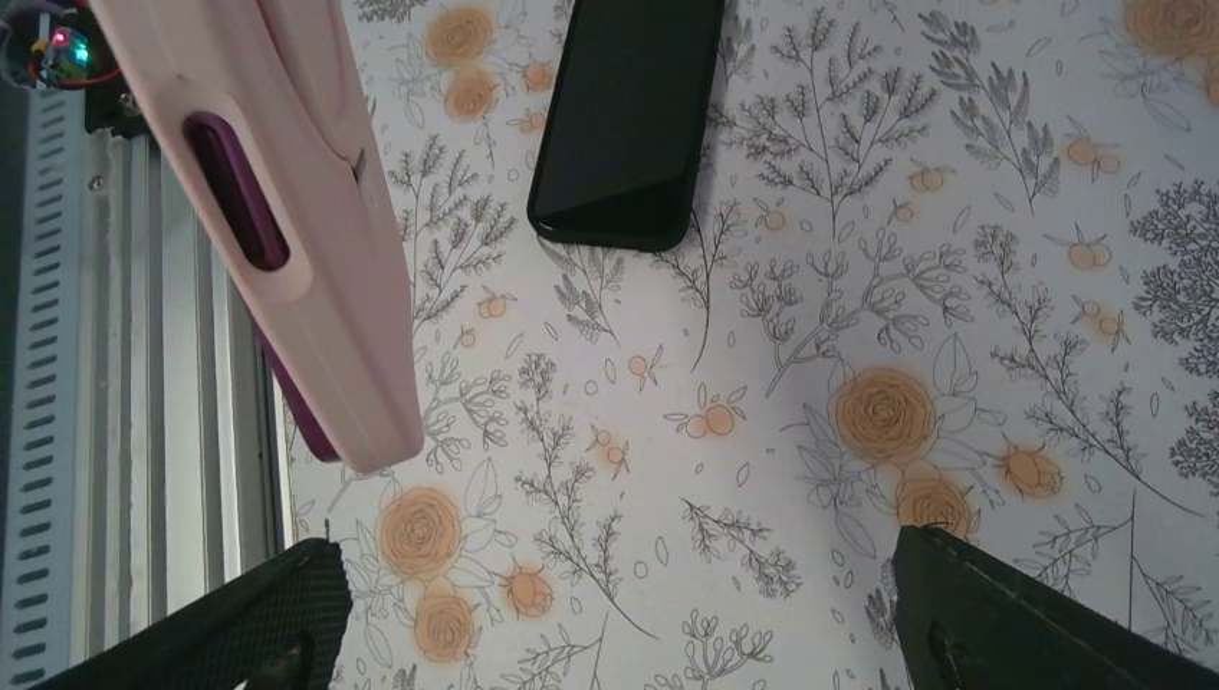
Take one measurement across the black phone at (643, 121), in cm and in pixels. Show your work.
Actual size ≈ 7.6 cm
Edges: (551, 106), (703, 131)
Size in pixels = √((703 - 551)² + (131 - 106)²) = 154 px
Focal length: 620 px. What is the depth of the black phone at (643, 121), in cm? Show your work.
Distance from the camera = focal length × actual size / size in pixels = 620 × 7.6 / 154 = 30.6 cm
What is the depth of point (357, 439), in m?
0.10
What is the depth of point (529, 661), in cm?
25.0
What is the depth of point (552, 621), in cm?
25.2
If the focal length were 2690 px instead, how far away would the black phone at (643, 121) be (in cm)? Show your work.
Distance from the camera = focal length × actual size / size in pixels = 2690 × 7.6 / 154 = 132.8 cm
